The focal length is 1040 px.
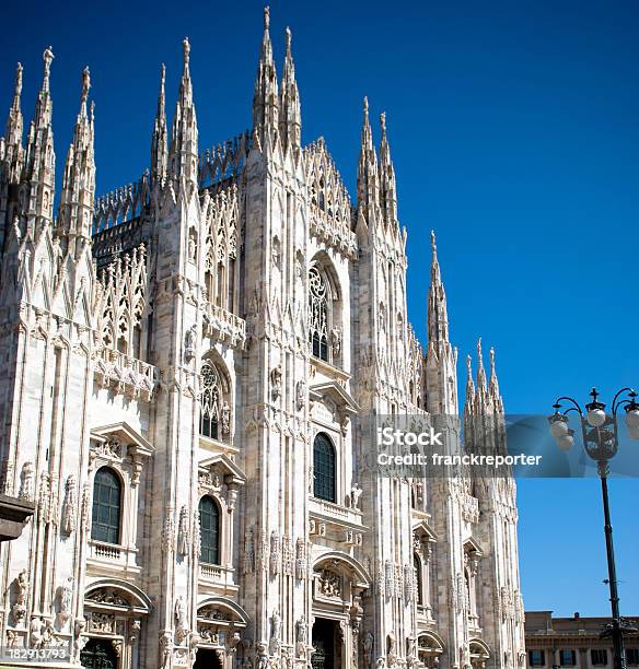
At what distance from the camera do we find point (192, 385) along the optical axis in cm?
3262

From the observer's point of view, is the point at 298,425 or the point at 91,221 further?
the point at 298,425

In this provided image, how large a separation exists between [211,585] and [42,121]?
1492cm

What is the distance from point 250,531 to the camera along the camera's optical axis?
3403 cm

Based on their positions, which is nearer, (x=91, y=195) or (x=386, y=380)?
(x=91, y=195)

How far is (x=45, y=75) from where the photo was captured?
30.4 metres

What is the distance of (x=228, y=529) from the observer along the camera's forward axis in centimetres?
3378

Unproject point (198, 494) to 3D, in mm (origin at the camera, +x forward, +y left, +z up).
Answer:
(32719, 3796, -5033)

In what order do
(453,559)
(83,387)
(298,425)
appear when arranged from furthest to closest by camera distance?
(453,559) → (298,425) → (83,387)

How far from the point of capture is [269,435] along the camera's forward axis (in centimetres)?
3522

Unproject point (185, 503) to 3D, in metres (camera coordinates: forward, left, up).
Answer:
(31.19, 4.01, -5.06)

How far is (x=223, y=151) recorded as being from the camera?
40250 millimetres

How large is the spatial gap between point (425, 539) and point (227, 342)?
14.8 metres

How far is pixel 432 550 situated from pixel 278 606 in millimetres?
12935

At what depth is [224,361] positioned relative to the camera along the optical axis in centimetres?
3516

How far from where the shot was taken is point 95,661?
93.7ft

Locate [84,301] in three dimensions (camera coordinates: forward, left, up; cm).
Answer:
(2922, 658, 94)

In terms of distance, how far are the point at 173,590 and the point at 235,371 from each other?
849 centimetres

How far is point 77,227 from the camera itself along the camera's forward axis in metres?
29.9

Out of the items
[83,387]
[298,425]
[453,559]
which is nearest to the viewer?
[83,387]

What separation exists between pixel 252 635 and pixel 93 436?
8732mm

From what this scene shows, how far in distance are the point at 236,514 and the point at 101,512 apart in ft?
19.4

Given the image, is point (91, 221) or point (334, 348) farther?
point (334, 348)
